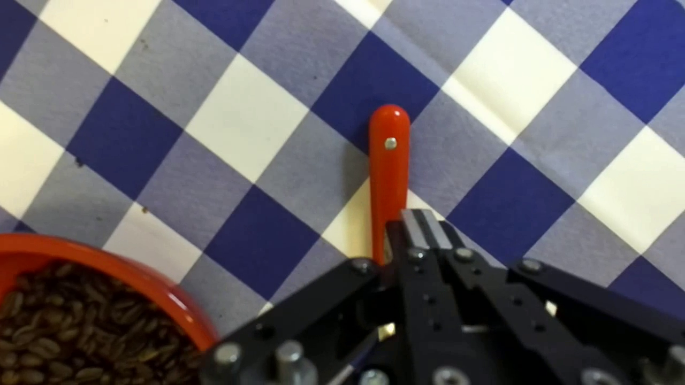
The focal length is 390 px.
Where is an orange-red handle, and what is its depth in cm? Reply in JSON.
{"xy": [388, 126], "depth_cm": 16.4}
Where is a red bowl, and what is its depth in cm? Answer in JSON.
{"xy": [29, 250], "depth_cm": 13.6}
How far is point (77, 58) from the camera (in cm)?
17.9
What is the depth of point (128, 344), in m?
0.185
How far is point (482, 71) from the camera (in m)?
0.170
